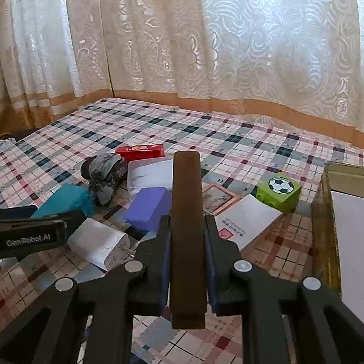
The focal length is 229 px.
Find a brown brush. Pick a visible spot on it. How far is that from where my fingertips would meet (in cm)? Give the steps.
Where the fingertips would meet: pixel (186, 225), depth ≈ 12.9 cm
Brown brush: pixel (187, 234), depth ≈ 10.3 cm
Forward = object depth − fingertip depth = 10.3 − 12.9 = -2.6 cm
Right of the fingertips ≈ 0.0 cm
Down from the fingertips ≈ -0.3 cm
Straight-line distance = √(forward² + right² + down²) = √((-2.6)² + 0.0² + (-0.3)²) = 2.6 cm
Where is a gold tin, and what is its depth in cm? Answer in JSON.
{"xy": [326, 204], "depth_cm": 16.8}
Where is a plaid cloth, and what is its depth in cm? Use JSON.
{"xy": [182, 138], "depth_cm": 37.8}
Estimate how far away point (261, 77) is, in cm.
38.2
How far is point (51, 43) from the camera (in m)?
0.58
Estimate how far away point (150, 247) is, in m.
0.09
